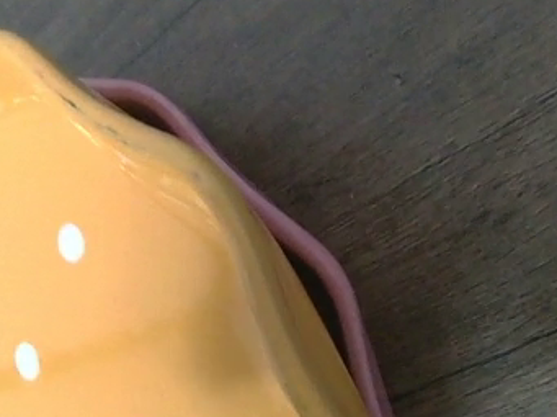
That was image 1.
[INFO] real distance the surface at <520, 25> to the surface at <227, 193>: 2.5 in.
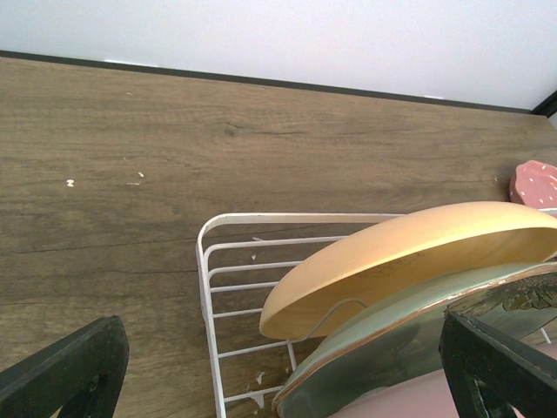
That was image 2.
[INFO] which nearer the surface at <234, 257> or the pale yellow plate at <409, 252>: The pale yellow plate at <409, 252>.
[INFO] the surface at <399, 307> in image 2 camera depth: 5.8 in.
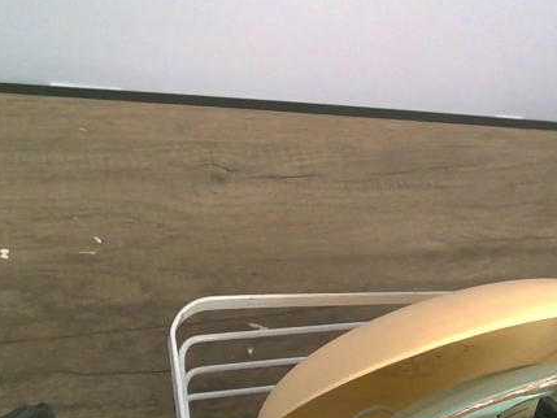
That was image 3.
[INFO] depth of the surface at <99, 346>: 12.8 in.
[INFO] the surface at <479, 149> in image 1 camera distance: 4.6 in.
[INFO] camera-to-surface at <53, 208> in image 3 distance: 15.1 in.
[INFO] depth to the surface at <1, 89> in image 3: 18.5 in.
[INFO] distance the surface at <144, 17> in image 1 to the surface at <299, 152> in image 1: 2.0 in.
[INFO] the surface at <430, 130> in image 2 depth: 21.9 in.
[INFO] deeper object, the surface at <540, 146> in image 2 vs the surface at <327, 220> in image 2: The surface at <540, 146> in image 2.
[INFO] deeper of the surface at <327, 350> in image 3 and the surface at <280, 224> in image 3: The surface at <280, 224> in image 3.
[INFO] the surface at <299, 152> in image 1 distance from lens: 5.3 in.
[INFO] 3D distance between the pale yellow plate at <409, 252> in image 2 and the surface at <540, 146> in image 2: 27.5 in.
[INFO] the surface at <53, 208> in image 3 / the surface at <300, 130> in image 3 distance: 9.8 in.
